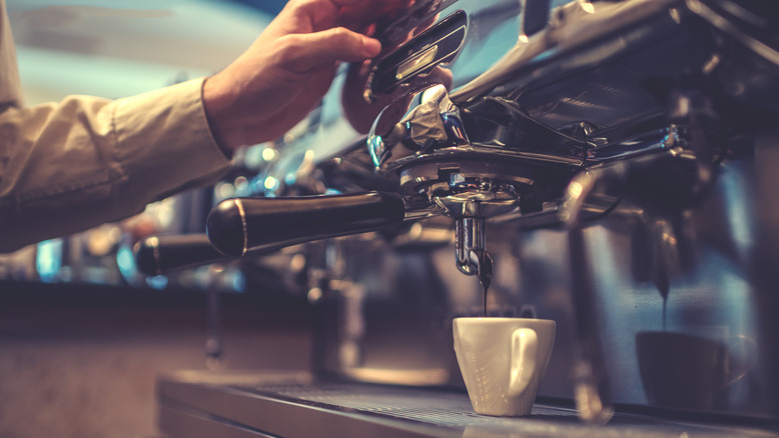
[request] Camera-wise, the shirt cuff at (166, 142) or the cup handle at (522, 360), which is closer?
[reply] cup handle
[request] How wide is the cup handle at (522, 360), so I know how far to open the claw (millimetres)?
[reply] 15
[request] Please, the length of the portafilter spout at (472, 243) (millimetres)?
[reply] 60
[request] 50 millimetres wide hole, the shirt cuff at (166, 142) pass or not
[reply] no
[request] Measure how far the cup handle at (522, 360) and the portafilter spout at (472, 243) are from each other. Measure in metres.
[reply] 0.093
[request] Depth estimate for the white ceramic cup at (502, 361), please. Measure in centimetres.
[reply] 52.6
